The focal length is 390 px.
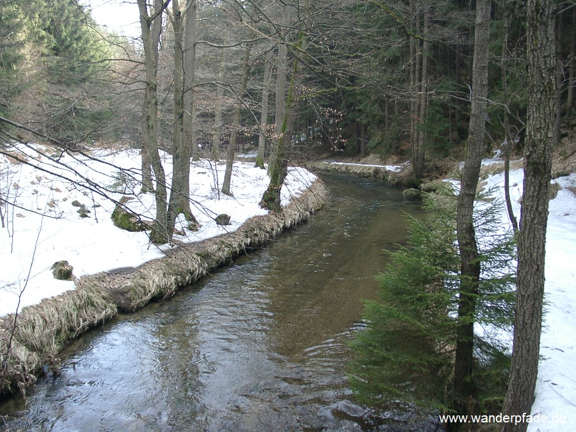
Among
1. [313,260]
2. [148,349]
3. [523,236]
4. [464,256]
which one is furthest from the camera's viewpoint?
[313,260]

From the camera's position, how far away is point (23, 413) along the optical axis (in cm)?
421

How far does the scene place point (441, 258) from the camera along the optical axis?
391cm

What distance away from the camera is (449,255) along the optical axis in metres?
3.89

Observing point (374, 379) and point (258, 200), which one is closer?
point (374, 379)

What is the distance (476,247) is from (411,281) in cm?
69

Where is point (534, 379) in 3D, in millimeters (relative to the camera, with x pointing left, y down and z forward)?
(-1775, 1177, 2848)

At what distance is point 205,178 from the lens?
49.9ft

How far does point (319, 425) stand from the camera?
4023 millimetres

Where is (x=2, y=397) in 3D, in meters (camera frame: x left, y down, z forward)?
(3.19, 2.03, 4.41)

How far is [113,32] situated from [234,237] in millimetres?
5412

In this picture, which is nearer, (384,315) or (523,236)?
(523,236)

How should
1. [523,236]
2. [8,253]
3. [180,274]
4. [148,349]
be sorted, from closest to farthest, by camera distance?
[523,236] → [148,349] → [8,253] → [180,274]

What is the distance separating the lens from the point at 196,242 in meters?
8.88

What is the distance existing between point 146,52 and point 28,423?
22.3ft

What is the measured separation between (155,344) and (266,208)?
280 inches

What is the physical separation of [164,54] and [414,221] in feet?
38.1

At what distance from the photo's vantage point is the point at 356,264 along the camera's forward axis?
30.1ft

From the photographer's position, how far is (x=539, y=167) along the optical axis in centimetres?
266

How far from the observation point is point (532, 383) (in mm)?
2844

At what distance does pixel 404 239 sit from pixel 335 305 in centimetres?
478

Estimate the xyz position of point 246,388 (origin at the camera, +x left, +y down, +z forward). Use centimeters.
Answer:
(49, 204, 466)

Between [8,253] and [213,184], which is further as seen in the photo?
[213,184]
